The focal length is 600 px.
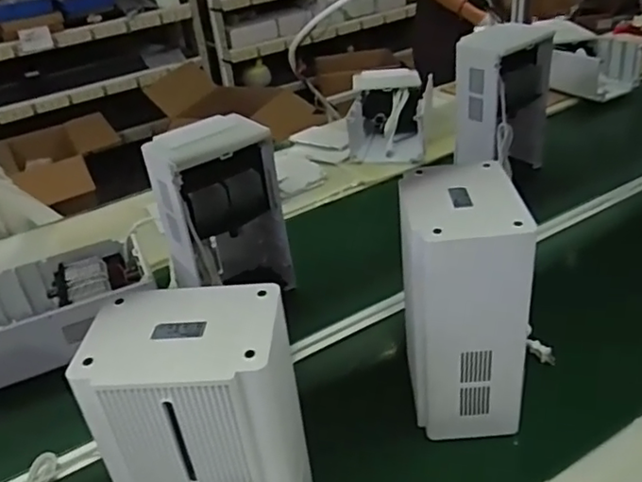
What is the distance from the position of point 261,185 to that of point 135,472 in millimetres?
577

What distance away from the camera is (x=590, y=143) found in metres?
1.876

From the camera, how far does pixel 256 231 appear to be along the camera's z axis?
1276 millimetres

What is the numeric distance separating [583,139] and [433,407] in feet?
4.417

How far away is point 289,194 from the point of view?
154.8cm

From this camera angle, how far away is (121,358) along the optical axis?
0.579 meters

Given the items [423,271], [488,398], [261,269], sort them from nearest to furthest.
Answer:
[423,271]
[488,398]
[261,269]

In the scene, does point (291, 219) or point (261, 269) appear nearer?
point (261, 269)

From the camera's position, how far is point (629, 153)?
1.831 m

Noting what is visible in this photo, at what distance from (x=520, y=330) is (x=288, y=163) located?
98.3 cm

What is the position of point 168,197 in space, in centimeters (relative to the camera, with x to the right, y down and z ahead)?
(-25.9, -7.3, 102.2)

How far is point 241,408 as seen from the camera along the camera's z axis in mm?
565

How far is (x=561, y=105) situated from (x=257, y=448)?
1556 mm

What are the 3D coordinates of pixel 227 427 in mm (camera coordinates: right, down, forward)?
(-90, 179, 578)

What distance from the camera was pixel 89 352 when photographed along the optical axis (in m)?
0.587

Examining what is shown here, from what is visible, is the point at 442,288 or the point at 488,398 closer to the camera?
the point at 442,288

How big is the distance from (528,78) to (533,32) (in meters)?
0.146

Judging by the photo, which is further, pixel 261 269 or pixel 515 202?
pixel 261 269

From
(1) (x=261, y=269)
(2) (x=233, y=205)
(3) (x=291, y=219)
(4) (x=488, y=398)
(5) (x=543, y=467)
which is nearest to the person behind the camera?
(4) (x=488, y=398)

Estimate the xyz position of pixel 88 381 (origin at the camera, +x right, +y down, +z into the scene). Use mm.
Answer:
(-216, 130, 560)

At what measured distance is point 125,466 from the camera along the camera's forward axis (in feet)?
2.108

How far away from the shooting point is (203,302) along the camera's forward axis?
0.638m

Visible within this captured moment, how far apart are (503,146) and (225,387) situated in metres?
1.007
